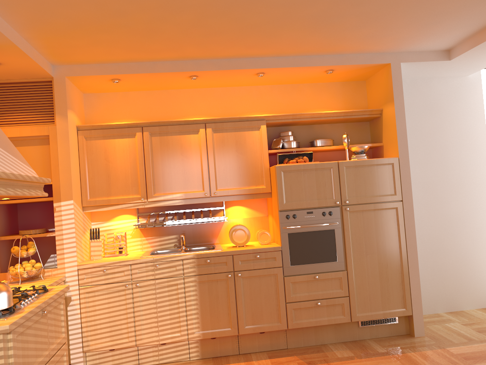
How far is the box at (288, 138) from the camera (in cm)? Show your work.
Endpoints: (280, 138), (293, 136)
Actual size ≈ 14.1 cm
Apparent size = sqrt((293 - 280)^2 + (138 - 136)^2) = 13 px
Focal length ≈ 420 px
Distance from the camera = focal length * actual size / apparent size = 420 * 14.1 / 13 = 455.5 cm
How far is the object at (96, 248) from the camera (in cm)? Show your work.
Endpoints: (96, 239), (96, 259)
Actual size ≈ 18.5 cm
Apparent size = 259 - 239 = 20 px
Distance from the camera = focal length * actual size / apparent size = 420 * 18.5 / 20 = 388.5 cm
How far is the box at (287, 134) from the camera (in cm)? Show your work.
Endpoints: (280, 135), (292, 133)
Actual size ≈ 13.0 cm
Apparent size = sqrt((292 - 280)^2 + (135 - 133)^2) = 12 px
Distance from the camera = focal length * actual size / apparent size = 420 * 13.0 / 12 = 455.0 cm
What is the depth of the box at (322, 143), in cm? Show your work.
Endpoints: (309, 143), (333, 142)
Actual size ≈ 24.8 cm
Apparent size = sqrt((333 - 309)^2 + (143 - 142)^2) = 24 px
Distance from the camera = focal length * actual size / apparent size = 420 * 24.8 / 24 = 434.0 cm
